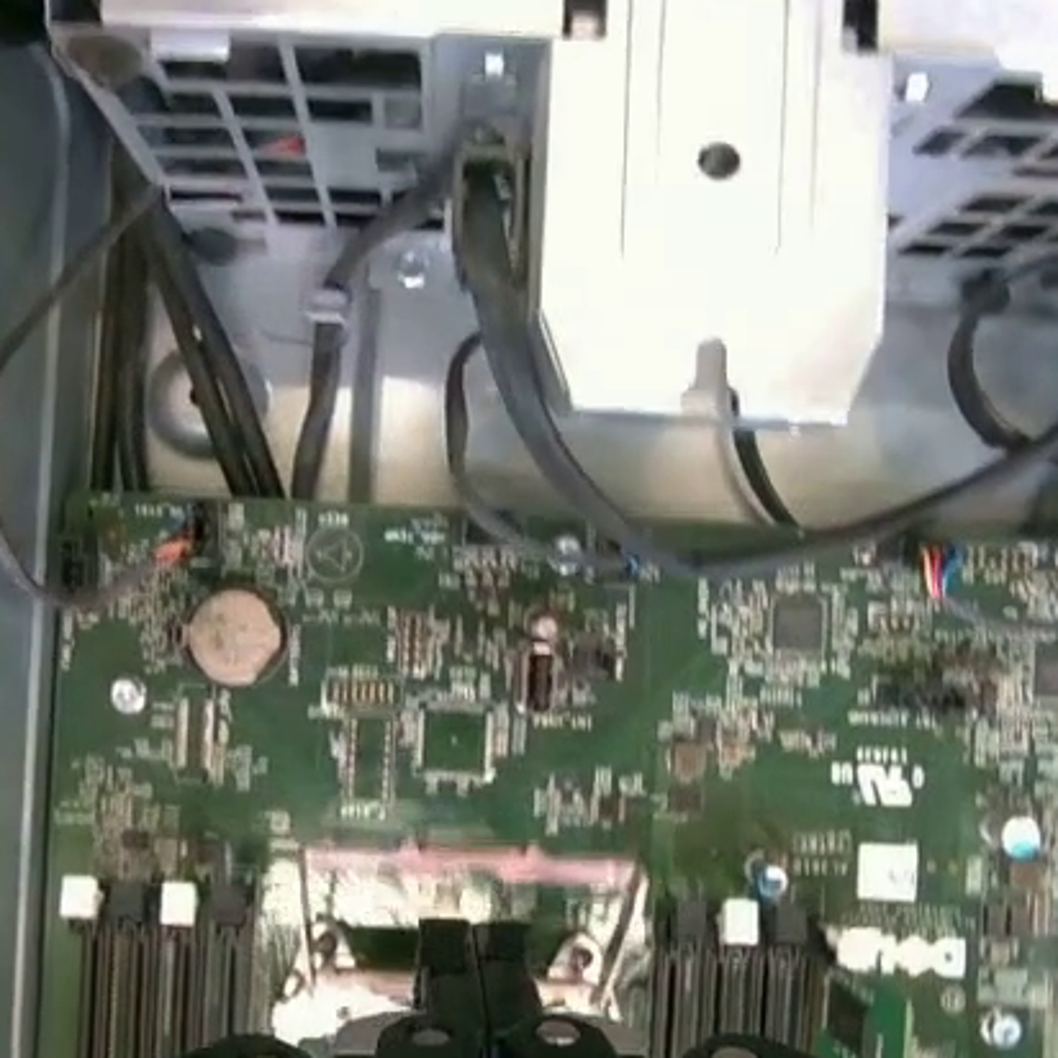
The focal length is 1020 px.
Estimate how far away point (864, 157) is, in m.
0.142
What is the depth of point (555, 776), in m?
0.223
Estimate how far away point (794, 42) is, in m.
0.142
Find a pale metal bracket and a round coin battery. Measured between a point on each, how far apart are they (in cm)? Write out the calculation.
Pale metal bracket: pixel (715, 170), depth ≈ 14.4 cm
Round coin battery: pixel (232, 627), depth ≈ 21.8 cm
Gap in the image plane ≈ 10.7 cm
Depth gap = 21.8 - 14.4 = 7.4 cm
Distance = √(gap in the image plane² + depth gap²) = √(10.7² + 7.4²) = 13.0 cm
